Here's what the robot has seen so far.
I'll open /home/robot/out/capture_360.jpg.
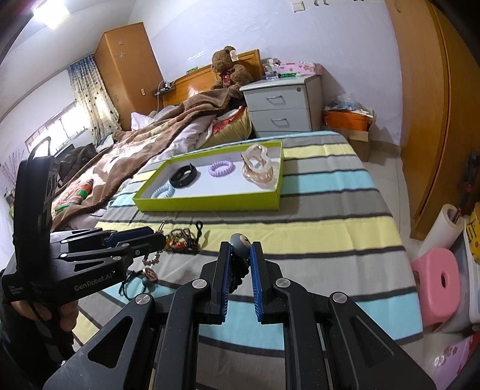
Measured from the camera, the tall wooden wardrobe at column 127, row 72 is 59.5 in away.
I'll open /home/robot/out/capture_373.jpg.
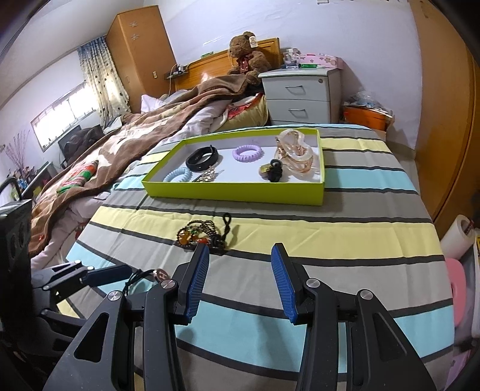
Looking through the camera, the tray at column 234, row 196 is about 9.1 in away.
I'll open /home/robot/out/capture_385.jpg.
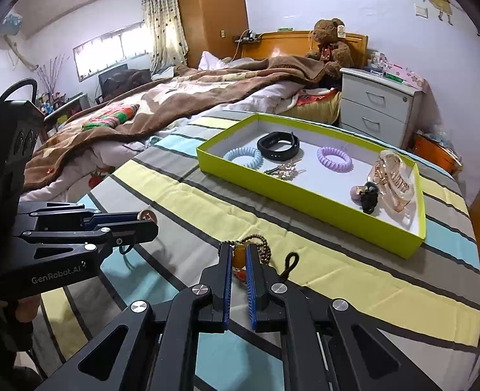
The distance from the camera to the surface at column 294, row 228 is 7.2 in.
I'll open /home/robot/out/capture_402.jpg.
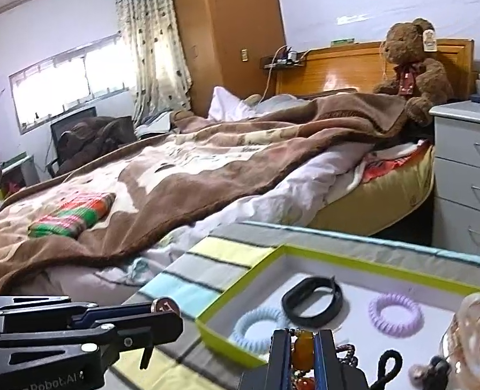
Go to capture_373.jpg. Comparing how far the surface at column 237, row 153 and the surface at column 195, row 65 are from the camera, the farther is the surface at column 195, row 65.
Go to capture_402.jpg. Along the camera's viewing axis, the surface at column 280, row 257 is 15.0 in out.
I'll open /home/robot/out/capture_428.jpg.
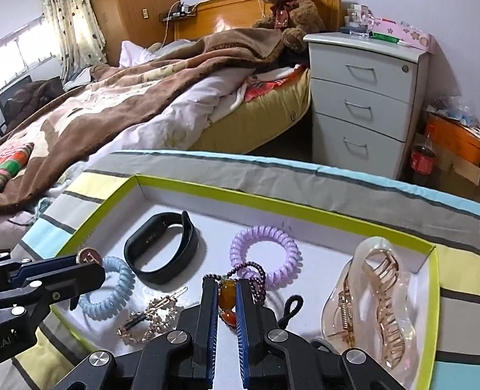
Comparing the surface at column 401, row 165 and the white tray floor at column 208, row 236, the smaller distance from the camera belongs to the white tray floor at column 208, row 236.
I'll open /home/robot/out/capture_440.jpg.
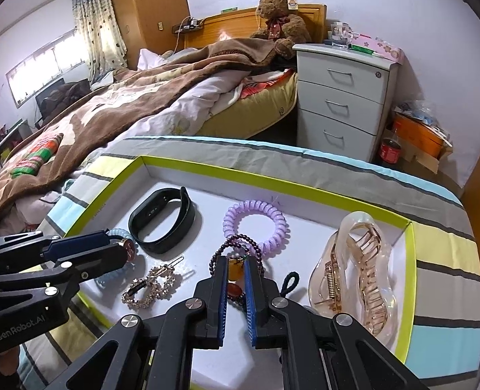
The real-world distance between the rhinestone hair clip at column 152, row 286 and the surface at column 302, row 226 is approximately 5.1 in.
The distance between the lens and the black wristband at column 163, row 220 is 7.3 in.
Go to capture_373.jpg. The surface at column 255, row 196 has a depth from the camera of 8.7 in.
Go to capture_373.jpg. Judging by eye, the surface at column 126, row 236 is 9.5 in from the camera.
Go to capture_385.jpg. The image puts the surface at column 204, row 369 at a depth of 3.8 in.
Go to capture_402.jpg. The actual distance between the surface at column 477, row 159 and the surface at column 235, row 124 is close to 42.5 in.
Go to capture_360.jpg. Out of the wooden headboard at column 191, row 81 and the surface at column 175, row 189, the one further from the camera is the wooden headboard at column 191, row 81.
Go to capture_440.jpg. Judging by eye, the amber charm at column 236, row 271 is 5.2 in from the camera.
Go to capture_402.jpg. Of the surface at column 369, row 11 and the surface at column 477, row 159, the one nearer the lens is the surface at column 477, row 159.
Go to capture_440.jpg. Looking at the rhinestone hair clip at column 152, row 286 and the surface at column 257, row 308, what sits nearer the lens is the surface at column 257, row 308.
